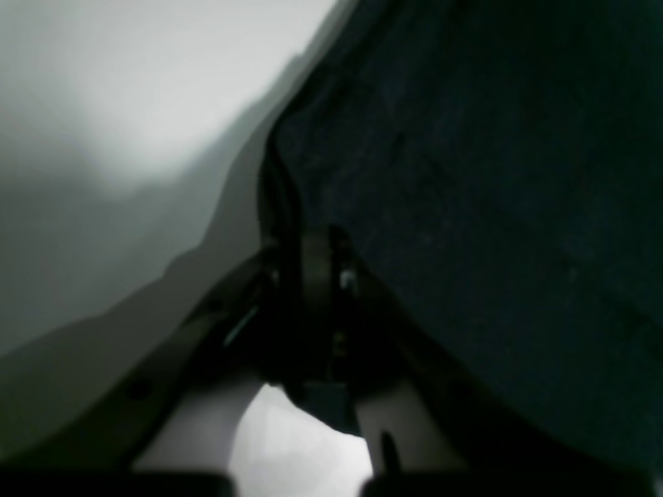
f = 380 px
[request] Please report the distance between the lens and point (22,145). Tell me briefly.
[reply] Close to 4.2 in.
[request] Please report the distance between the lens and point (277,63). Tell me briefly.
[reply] Close to 5.3 in.
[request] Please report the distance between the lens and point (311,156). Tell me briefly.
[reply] Close to 5.0 in.
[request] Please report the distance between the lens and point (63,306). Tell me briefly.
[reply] Close to 4.3 in.
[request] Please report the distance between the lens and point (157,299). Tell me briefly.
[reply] Close to 4.7 in.
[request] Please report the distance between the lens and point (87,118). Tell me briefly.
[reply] Close to 4.4 in.
